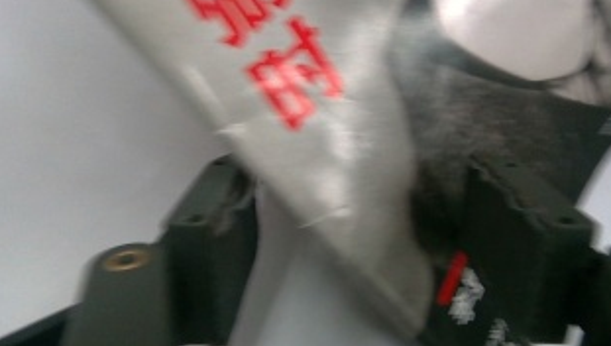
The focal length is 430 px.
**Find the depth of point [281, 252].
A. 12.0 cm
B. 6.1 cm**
A

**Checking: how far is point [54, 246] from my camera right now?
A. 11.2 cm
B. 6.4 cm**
A

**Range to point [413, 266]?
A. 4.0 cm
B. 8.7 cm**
B

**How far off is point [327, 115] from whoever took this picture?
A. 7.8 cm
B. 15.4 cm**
A

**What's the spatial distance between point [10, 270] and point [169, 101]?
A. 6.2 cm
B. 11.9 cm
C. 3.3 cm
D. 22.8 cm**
A

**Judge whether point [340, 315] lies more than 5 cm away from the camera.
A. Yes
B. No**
A

